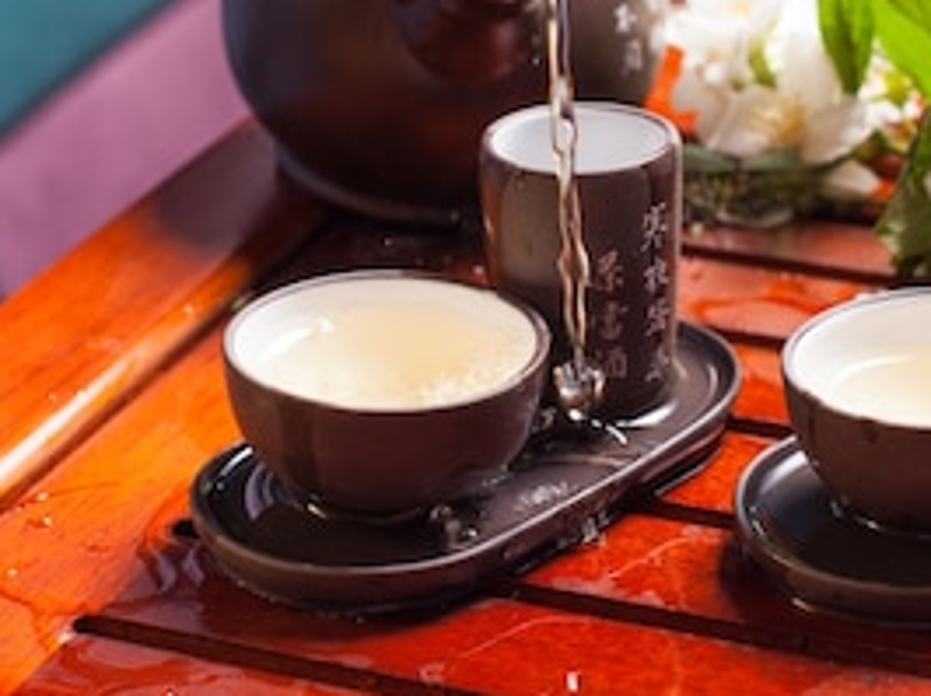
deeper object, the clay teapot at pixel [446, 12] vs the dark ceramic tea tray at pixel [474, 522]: the clay teapot
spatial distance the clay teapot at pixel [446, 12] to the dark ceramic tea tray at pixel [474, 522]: 5.6 in
